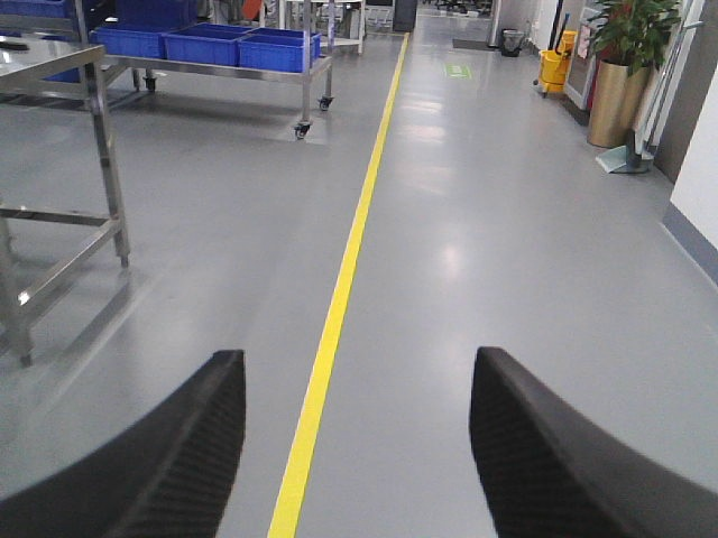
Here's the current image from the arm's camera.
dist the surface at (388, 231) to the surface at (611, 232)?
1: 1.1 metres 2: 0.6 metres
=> 1
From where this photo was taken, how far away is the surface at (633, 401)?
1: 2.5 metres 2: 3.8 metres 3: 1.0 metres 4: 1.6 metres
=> 4
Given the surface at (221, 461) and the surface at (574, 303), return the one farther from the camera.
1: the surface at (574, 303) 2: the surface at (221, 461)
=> 1
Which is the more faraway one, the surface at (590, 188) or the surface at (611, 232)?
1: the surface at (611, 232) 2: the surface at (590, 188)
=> 2
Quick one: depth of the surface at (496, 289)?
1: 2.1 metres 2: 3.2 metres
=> 1
